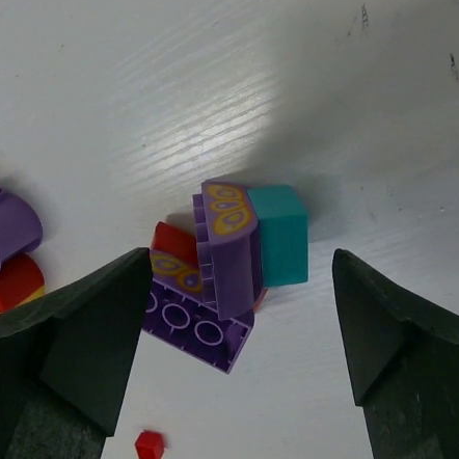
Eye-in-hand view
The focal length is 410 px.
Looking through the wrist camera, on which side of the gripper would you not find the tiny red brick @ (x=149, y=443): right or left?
Right.
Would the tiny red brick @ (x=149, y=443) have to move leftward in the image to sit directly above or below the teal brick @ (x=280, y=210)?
No.
